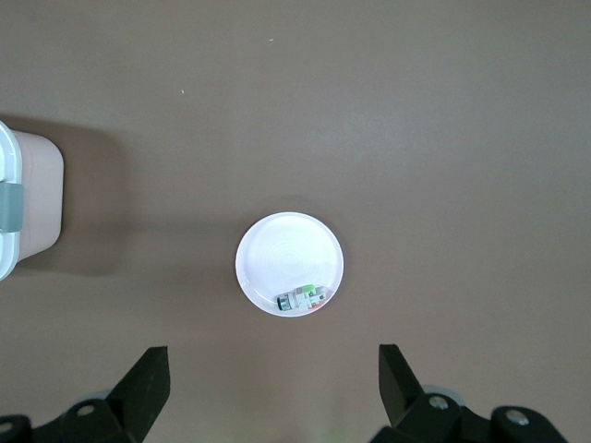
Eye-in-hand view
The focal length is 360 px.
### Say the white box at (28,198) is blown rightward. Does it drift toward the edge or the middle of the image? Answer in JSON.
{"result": "the middle"}

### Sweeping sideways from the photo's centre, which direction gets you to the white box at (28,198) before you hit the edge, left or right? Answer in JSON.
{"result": "left"}

